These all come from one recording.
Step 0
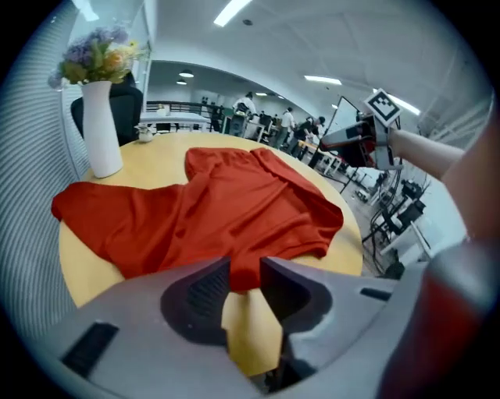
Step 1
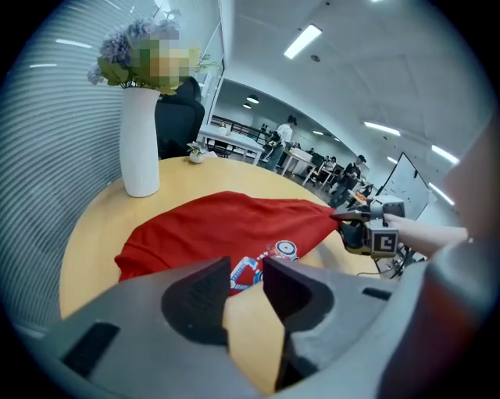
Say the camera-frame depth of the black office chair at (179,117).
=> Approximately 20 inches.
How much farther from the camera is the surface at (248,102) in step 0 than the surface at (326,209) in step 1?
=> 87 inches.
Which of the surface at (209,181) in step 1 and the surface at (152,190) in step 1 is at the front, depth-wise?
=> The surface at (152,190) in step 1.
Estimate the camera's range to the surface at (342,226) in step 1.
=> Approximately 10 inches.
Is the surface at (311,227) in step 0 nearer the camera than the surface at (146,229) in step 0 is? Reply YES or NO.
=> NO.
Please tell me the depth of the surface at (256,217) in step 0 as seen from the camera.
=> Approximately 8 inches.
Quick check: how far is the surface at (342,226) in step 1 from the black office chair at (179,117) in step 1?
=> Approximately 33 inches.
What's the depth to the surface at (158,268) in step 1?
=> Approximately 5 inches.
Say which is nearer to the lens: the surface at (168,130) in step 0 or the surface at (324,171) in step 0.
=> The surface at (168,130) in step 0.
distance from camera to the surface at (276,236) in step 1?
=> Approximately 9 inches.
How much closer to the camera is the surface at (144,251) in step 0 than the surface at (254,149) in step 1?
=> 55 inches.
